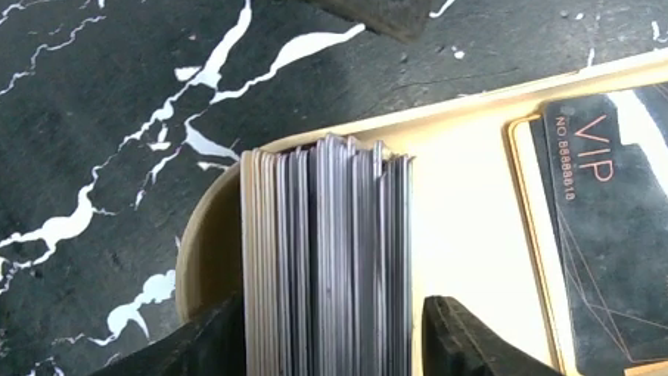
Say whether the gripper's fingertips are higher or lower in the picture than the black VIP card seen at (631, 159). Lower.
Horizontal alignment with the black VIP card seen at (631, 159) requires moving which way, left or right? Right.
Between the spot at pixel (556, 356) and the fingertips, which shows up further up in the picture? The fingertips.
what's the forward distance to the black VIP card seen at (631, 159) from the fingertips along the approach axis About 4.8 cm.
